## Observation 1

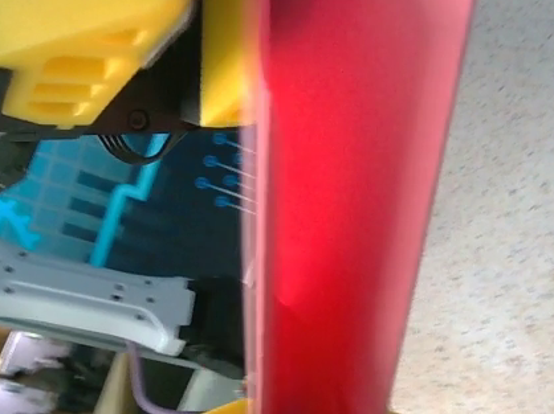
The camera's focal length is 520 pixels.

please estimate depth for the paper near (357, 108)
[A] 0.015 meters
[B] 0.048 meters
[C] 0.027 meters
[B] 0.048 meters
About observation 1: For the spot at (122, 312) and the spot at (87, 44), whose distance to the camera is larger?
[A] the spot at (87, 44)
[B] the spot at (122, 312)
[B] the spot at (122, 312)
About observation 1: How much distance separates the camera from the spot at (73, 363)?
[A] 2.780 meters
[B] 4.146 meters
[B] 4.146 meters
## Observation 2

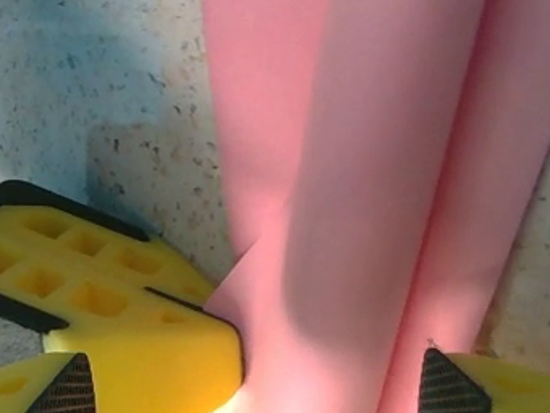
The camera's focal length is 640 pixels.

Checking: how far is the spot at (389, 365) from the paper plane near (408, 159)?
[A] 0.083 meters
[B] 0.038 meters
[B] 0.038 meters
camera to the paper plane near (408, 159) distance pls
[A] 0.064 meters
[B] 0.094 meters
[B] 0.094 meters
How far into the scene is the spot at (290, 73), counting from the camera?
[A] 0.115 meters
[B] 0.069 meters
[A] 0.115 meters
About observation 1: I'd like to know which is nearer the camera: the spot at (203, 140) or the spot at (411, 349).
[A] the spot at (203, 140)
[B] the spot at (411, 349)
[B] the spot at (411, 349)
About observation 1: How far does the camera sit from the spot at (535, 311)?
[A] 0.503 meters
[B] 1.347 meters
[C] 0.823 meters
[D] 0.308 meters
[D] 0.308 meters
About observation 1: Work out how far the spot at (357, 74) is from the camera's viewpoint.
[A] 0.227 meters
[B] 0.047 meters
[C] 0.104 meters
[B] 0.047 meters
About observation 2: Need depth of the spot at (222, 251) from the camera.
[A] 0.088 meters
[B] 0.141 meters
[B] 0.141 meters
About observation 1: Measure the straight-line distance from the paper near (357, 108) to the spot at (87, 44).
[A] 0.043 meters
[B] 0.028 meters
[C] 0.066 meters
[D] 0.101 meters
[A] 0.043 meters
